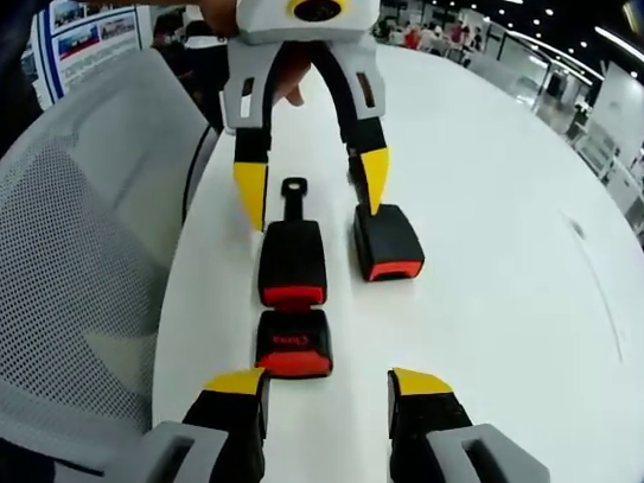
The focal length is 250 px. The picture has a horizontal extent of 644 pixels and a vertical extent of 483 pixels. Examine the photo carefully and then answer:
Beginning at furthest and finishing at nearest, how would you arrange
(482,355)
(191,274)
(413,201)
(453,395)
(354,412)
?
(413,201)
(191,274)
(482,355)
(354,412)
(453,395)

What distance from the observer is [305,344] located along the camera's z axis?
0.15 metres

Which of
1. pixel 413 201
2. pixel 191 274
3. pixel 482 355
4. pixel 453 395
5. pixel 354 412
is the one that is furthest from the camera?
pixel 413 201

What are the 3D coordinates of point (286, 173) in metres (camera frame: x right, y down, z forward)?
(-0.044, -0.084, 0.302)

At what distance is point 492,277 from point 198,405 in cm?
27.3

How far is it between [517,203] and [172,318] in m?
0.47

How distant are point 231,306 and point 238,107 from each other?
0.500 ft

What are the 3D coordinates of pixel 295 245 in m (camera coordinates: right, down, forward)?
(-0.020, 0.003, 0.197)

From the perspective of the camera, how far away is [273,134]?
365mm

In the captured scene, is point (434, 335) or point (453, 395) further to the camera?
point (434, 335)

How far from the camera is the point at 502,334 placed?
0.599ft

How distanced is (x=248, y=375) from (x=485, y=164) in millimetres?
453

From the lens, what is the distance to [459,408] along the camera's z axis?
0.207ft

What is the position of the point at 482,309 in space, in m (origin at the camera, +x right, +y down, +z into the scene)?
(0.153, 0.063, 0.199)

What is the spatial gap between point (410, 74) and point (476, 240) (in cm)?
74.7

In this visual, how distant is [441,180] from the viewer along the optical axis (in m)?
0.31

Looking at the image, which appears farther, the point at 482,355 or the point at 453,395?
the point at 482,355

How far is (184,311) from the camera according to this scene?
0.19 m

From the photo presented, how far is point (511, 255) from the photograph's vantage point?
238mm

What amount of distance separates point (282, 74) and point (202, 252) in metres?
0.18

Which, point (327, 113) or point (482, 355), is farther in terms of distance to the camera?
point (327, 113)

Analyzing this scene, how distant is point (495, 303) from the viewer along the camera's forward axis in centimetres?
20.2

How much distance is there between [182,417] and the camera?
13.4cm
